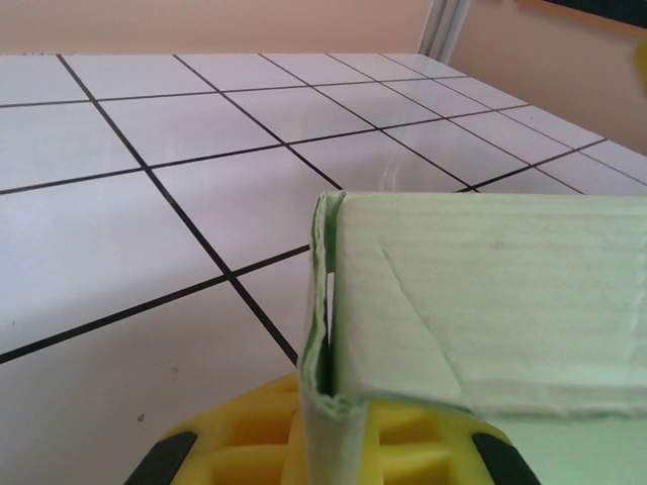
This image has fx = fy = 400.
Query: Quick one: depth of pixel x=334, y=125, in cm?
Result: approximately 33.6cm
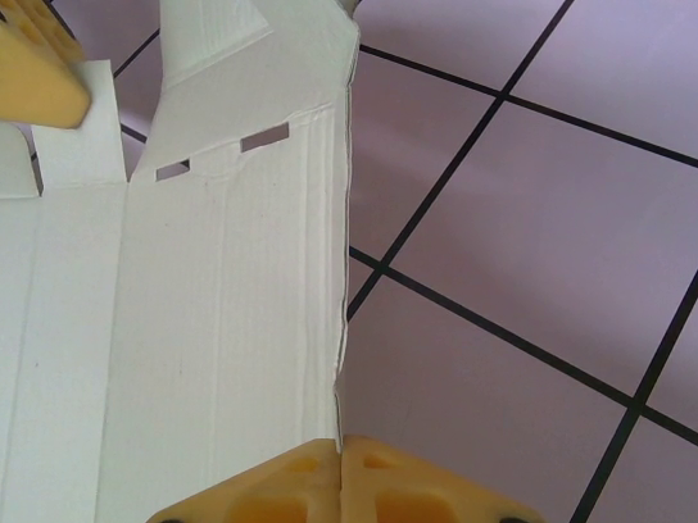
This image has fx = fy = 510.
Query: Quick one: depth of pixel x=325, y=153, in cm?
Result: approximately 14.4cm
